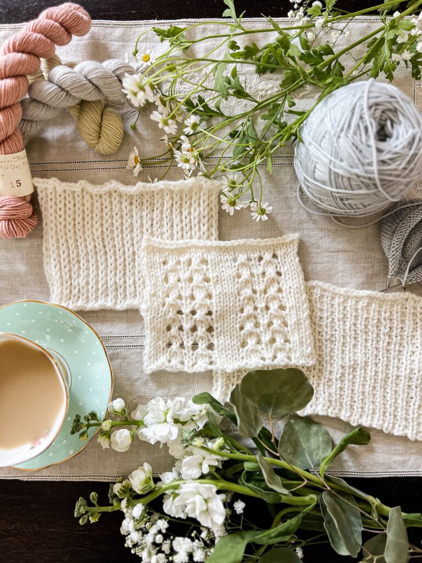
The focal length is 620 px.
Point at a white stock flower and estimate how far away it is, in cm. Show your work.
Pixel: (201, 503)
Edges: (179, 487), (223, 521)
Span in the image = √((223 - 179)² + (521 - 487)²) = 56 px
Actual span ≈ 4.4 cm
Depth = focal length × actual span / span in the image = 620 × 4.4 / 56 = 48.7 cm
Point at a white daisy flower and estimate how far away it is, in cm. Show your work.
Pixel: (137, 90)
Edges: (125, 74), (146, 101)
Span in the image = √((146 - 125)² + (101 - 74)²) = 34 px
Actual span ≈ 2.6 cm
Depth = focal length × actual span / span in the image = 620 × 2.6 / 34 = 47.4 cm
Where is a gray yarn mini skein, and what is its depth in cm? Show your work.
Pixel: (73, 90)
Edges: (22, 111), (132, 67)
Span in the image = √((132 - 22)² + (111 - 67)²) = 118 px
Actual span ≈ 10.3 cm
Depth = focal length × actual span / span in the image = 620 × 10.3 / 118 = 54.1 cm
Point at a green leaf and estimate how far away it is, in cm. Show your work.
Pixel: (277, 390)
Edges: (240, 386), (312, 394)
Span in the image = √((312 - 240)² + (394 - 386)²) = 72 px
Actual span ≈ 5.9 cm
Depth = focal length × actual span / span in the image = 620 × 5.9 / 72 = 50.8 cm
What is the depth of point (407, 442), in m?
0.580
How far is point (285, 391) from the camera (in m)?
0.504
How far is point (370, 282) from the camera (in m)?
0.586
